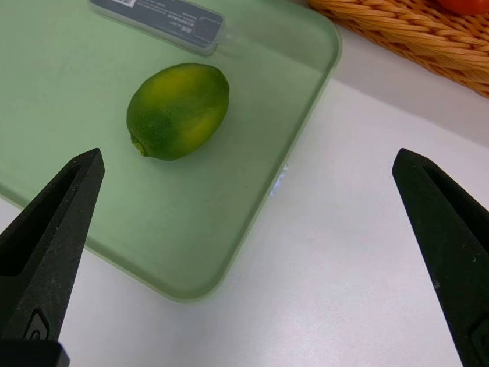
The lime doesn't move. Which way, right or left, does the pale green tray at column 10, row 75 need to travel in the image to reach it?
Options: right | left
right
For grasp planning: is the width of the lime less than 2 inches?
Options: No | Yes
No
